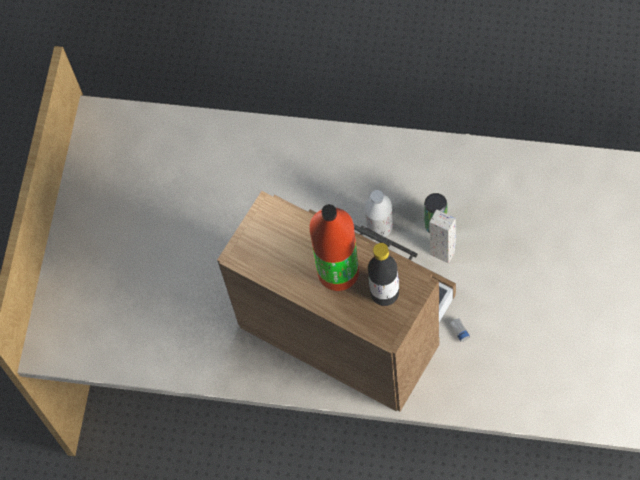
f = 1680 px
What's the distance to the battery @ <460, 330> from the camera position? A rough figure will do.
Approximately 3.9m
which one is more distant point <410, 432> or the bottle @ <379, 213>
Point <410, 432>
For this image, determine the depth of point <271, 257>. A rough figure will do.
Approximately 3.6m
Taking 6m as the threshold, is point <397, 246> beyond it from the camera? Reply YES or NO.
NO
